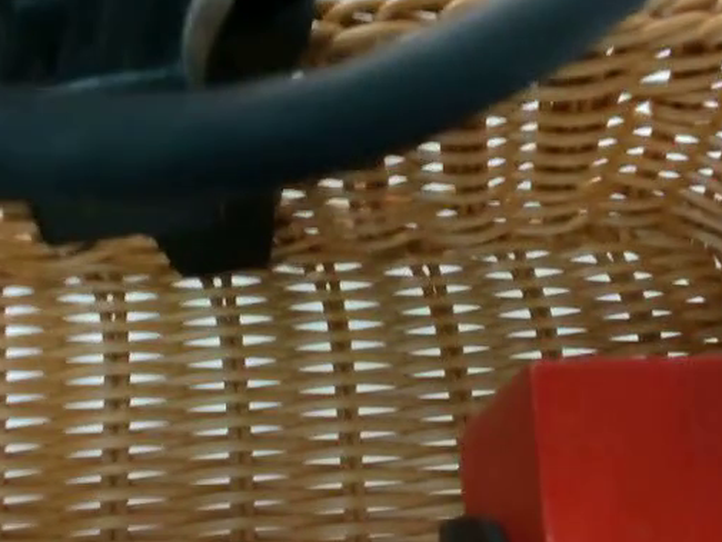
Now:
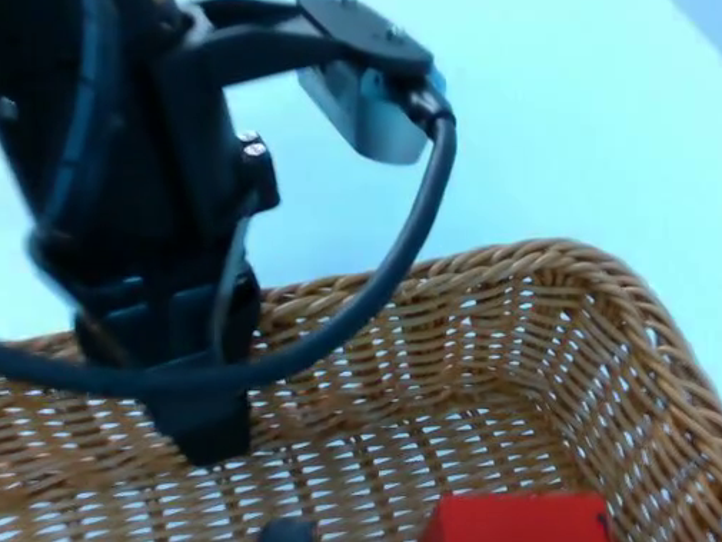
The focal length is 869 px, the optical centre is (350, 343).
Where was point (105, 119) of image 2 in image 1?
moved
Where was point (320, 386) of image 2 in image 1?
[391, 182]
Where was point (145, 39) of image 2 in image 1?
moved
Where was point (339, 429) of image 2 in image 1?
[408, 251]
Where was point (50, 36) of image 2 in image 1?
out of view
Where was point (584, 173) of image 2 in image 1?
out of view
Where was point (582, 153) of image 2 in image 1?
out of view
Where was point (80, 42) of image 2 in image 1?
out of view
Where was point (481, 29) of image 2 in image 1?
out of view
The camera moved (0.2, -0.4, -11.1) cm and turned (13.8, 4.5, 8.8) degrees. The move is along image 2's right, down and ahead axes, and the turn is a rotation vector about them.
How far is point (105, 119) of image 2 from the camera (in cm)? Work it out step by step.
Match in image 1: it moved, so can't triangulate
Estimated depth ≈ 20.8 cm
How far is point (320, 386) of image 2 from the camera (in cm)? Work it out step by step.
Match in image 1: (391, 182)
Lens distortion: small
Corrected for the turn = (391, 182) rotated by (-13.8, -4.5, -8.8) degrees = (314, 393)
Shift in y = 393 − 386 = 7 px, too small to triangulate
Estimated depth ≈ 37.2 cm
